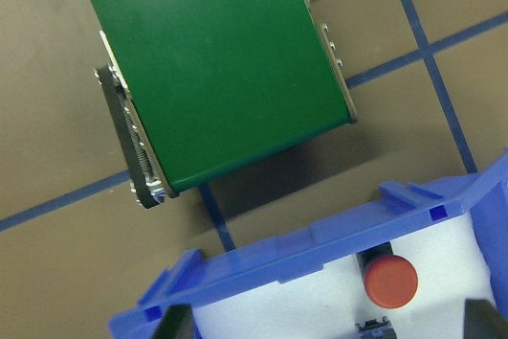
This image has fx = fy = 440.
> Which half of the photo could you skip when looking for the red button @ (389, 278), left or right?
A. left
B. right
A
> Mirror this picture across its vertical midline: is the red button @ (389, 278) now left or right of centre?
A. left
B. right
A
